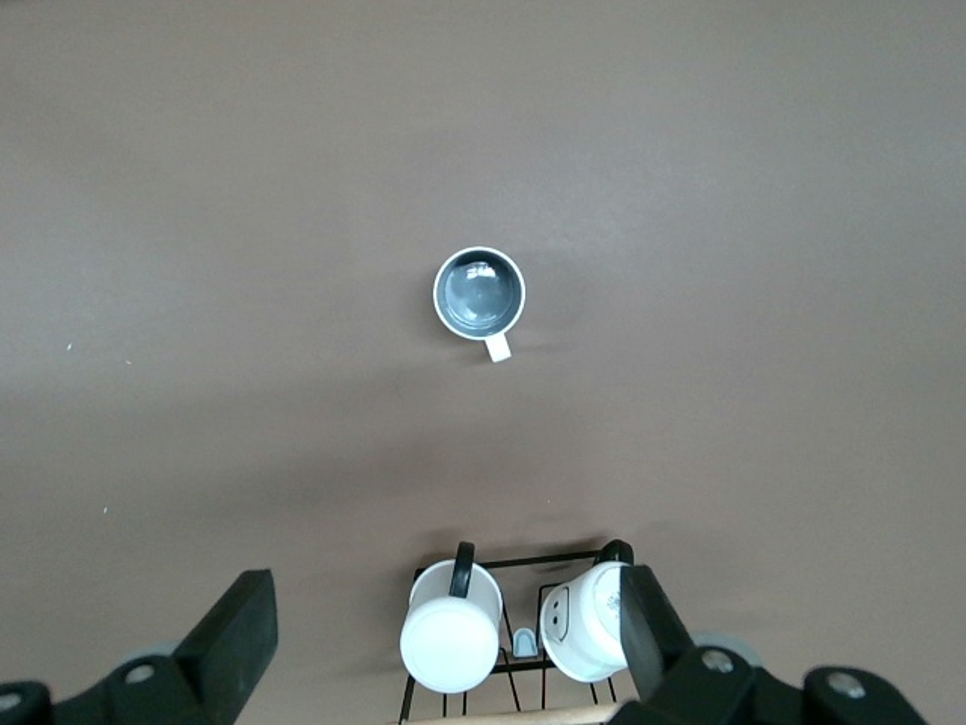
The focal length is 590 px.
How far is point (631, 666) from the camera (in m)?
0.136
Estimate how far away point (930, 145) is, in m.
0.585
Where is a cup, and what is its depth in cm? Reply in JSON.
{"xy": [477, 290], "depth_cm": 57.8}
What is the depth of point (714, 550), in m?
0.651
